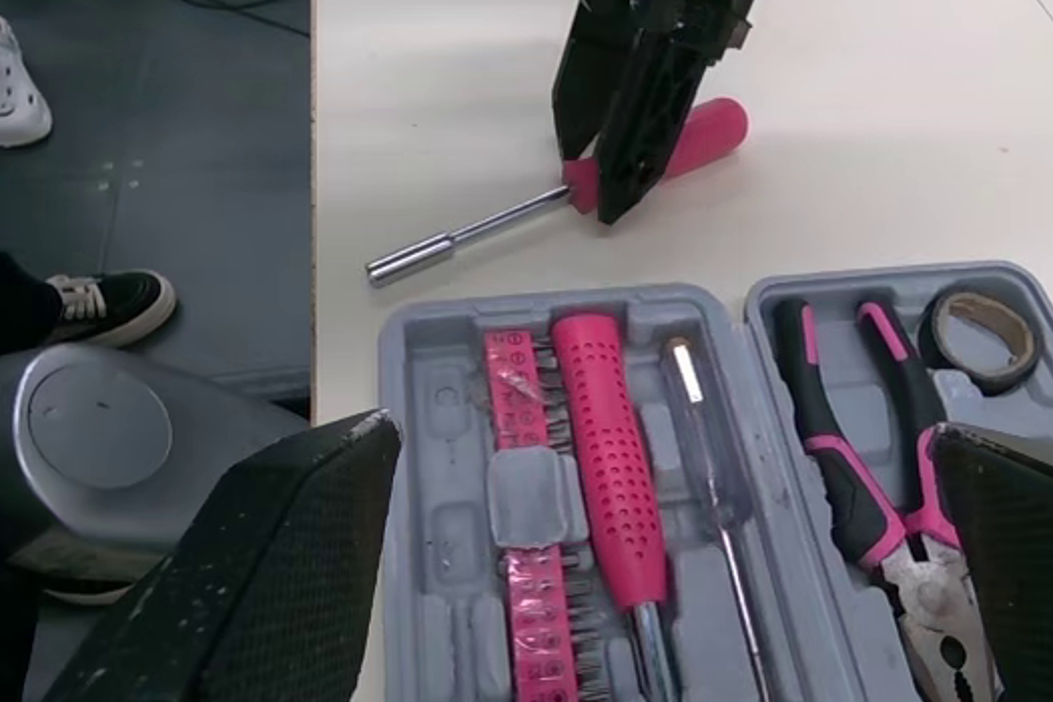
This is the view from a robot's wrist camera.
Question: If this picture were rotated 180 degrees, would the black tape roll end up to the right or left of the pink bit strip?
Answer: Left

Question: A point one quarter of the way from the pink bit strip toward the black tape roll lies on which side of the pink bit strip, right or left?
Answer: Right

